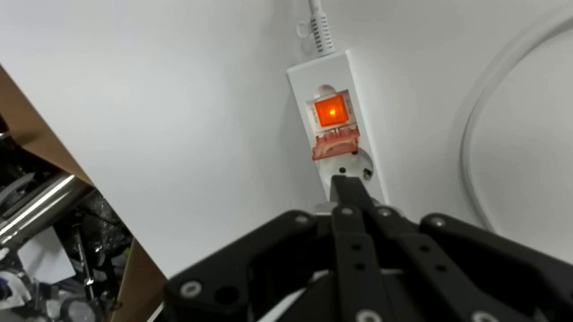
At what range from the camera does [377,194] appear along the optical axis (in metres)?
0.250

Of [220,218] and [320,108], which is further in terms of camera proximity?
[220,218]

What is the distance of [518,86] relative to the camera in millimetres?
238

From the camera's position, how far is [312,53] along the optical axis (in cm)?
26.7

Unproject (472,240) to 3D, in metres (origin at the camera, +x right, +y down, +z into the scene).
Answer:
(0.061, 0.026, 0.109)

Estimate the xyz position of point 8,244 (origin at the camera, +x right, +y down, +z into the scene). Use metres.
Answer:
(-0.574, 0.170, 0.676)

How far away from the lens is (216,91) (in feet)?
0.977

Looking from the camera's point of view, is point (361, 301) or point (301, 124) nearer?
point (361, 301)

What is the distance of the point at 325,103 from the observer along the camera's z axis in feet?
0.775

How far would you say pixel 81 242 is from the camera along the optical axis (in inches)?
32.38

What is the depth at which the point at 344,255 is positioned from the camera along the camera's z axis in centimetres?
9.4

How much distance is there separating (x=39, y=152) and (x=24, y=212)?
13.1 cm

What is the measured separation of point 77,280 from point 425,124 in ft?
3.032

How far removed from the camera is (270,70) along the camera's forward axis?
0.916 ft

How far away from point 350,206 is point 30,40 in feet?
1.211

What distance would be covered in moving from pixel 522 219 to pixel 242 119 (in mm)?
251

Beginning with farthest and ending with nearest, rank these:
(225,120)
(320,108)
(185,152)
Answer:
(185,152) > (225,120) > (320,108)
